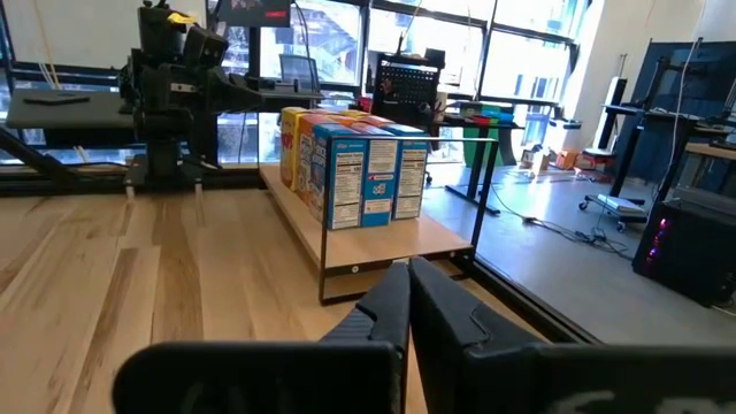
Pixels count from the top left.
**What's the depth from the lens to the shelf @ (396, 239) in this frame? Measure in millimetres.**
468

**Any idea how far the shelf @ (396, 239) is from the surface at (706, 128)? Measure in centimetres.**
335.4

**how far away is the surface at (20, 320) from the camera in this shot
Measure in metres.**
0.334

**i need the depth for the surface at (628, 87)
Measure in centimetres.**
423.5

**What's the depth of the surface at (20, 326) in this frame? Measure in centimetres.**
32.6

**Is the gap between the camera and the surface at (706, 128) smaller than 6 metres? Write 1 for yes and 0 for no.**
1

